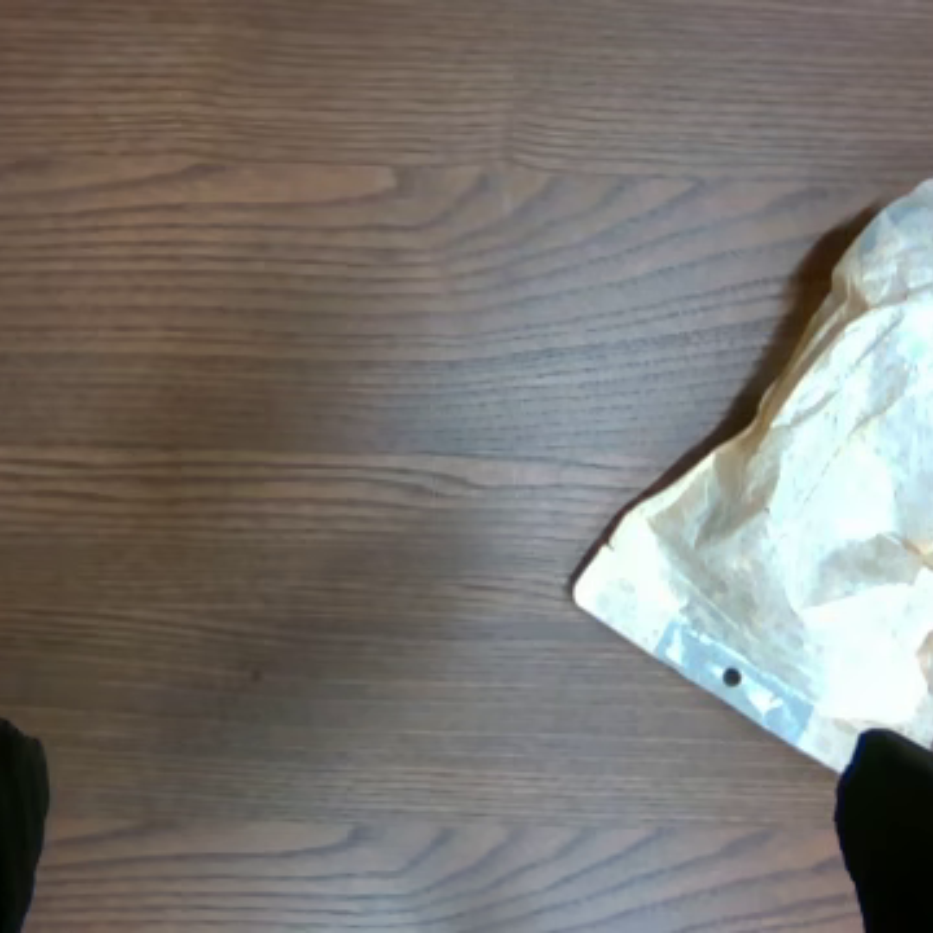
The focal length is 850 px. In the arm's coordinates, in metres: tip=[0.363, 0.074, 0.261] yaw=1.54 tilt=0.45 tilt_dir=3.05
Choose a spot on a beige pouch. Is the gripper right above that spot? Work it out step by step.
Beige pouch: pixel (778, 574)
Going straight down, the gripper lands at: (412, 542)
Error right in the image: about 0.144 m
Error up in the image: about -0.009 m
Image right, in the arm's axes = (cos(yaw), sin(yaw)) = (cos(1.54), sin(1.54)) = (0.031, 1.000)
Image up, in the arm's axes = (-sin(yaw), cos(yaw)) = (-1.000, 0.031)
Move = error right * image right + error up * image up = 0.144 * (0.031, 1.000) + (-0.009) * (-1.000, 0.031) = (0.013, 0.144) m
New position = tip + move = (0.363, 0.074) + (0.013, 0.144) = (0.376, 0.218) m
Length of the move = sqrt(0.013^2 + 0.144^2) = 0.145 m
Lined up (within 0.02 m)? 0.145 >= 0.02, so no
